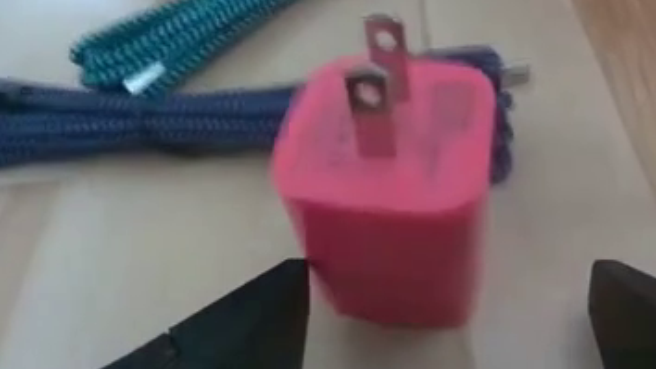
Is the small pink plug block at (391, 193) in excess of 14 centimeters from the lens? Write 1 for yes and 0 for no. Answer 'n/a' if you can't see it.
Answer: 0
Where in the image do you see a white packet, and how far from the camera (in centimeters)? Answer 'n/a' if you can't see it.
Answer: n/a
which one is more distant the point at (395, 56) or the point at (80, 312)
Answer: The point at (80, 312) sits farther back.
